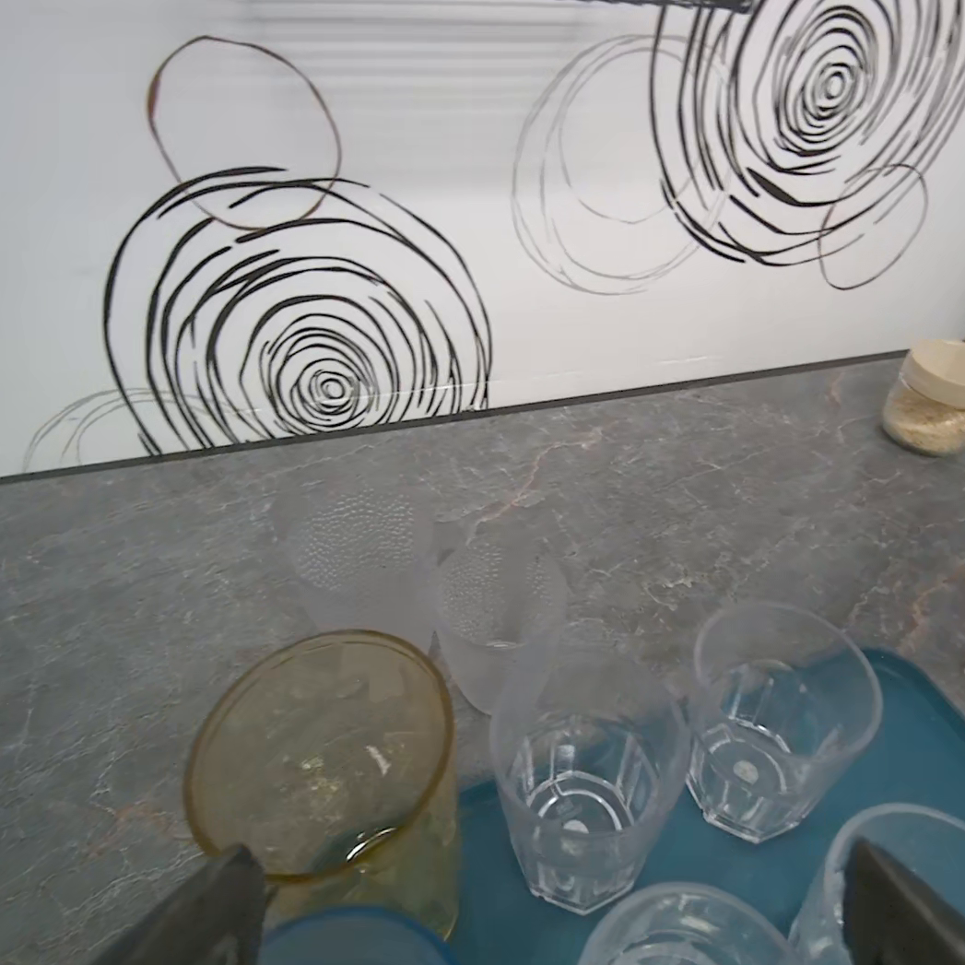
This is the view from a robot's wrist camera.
Is the tray @ x=932, y=764 farther than 20 centimetres from the gripper's fingertips by straight-line distance?

Yes.

The tray @ x=932, y=764 is the target. Does the amber tumbler @ x=280, y=733 need to go farther from the camera or closer to it to reach it? Answer with one word.

Farther.

What direction should the gripper shift laterally to get farther from the amber tumbler @ x=280, y=733?

Right.

